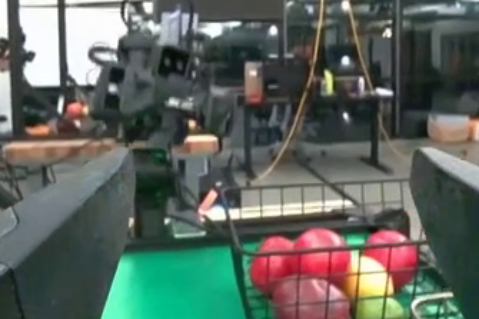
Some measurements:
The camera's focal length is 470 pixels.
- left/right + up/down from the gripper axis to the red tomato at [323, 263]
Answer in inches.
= right by 3.0, then down by 11.3
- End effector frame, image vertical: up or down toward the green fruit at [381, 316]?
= down
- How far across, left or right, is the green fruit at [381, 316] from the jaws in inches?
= right by 5.1
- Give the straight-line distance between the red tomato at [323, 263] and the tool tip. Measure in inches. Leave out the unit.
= 16.7
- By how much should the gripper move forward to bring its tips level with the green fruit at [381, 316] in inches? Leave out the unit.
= 10.2
